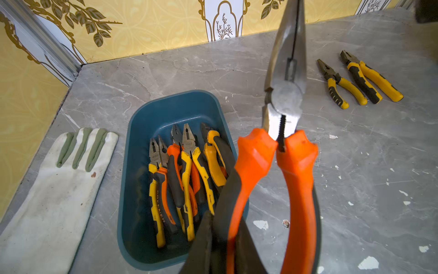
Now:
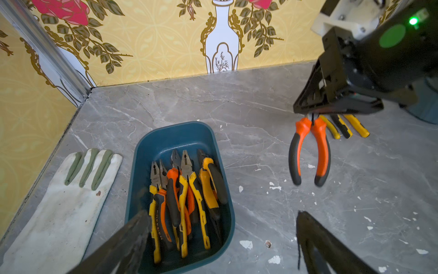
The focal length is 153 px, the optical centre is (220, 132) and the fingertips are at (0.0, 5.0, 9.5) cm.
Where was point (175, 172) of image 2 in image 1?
[176, 149]
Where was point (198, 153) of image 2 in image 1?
[201, 127]
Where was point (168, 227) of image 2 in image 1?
[171, 208]
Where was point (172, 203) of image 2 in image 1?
[175, 182]
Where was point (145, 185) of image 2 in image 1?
[143, 163]
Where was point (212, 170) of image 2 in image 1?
[219, 143]
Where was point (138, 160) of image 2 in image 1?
[133, 136]
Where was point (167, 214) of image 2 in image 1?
[169, 194]
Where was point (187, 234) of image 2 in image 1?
[193, 215]
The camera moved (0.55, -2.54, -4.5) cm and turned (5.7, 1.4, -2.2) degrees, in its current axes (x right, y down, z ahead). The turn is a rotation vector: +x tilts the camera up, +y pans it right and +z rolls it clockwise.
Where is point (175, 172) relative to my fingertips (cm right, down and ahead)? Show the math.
Match in image 1: (176, 149)
Lens distortion: small
Without the rotation = (176, 149) rotated by (-5.7, -1.4, 2.2) degrees = (170, 163)
Shift in y = 163 - 172 = -9 px, too small to triangulate
Depth ~ 30.4 cm
Right of the camera ~ -8.9 cm
Down from the camera ~ 7.6 cm
From the fingertips = (right, down, depth) - fingertips = (-8.9, 7.6, 30.4) - (0.0, 5.0, 9.5) = (-8.9, 2.6, 20.9) cm
Between the fingers? no
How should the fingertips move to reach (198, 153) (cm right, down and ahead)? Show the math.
Match in image 1: (201, 127)
Lens distortion: small, but non-square pixels can throw off triangulation
Depth ~ 35.3 cm
Right of the camera ~ -5.2 cm
Down from the camera ~ 4.6 cm
From the fingertips = (right, down, depth) - fingertips = (-5.2, 4.6, 35.3) - (0.0, 5.0, 9.5) = (-5.2, -0.4, 25.8) cm
Between the fingers? no
